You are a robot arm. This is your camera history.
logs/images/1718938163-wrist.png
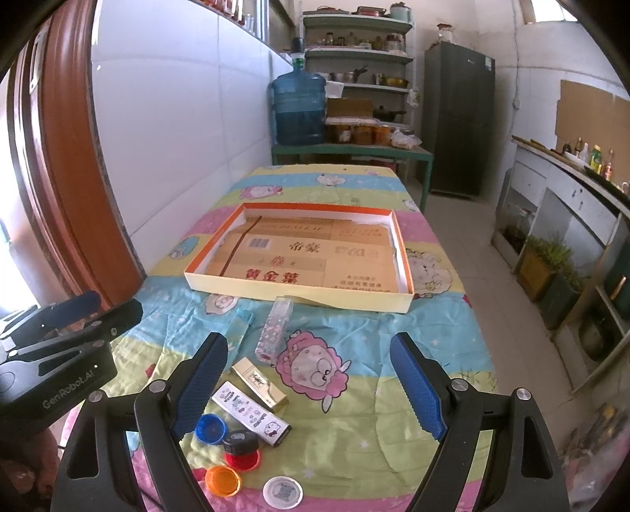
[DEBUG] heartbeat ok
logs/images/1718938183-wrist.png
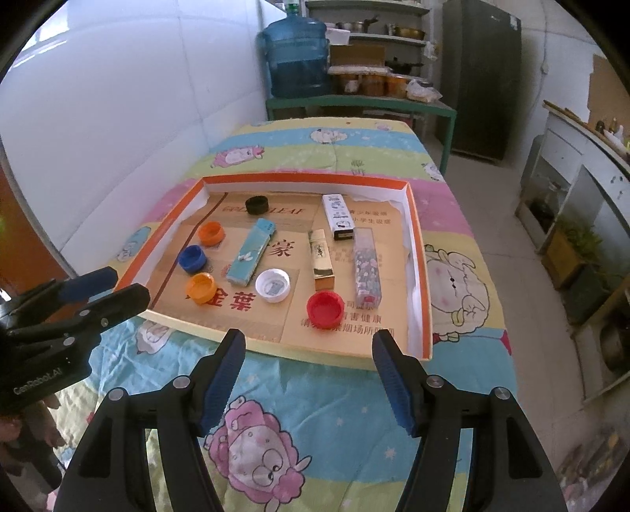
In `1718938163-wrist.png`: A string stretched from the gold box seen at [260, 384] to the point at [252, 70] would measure 1032 mm.
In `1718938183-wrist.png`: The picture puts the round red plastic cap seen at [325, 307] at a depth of 202 mm.
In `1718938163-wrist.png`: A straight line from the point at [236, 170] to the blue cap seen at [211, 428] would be 730 mm long.
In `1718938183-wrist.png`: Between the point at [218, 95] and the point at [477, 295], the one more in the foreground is the point at [477, 295].
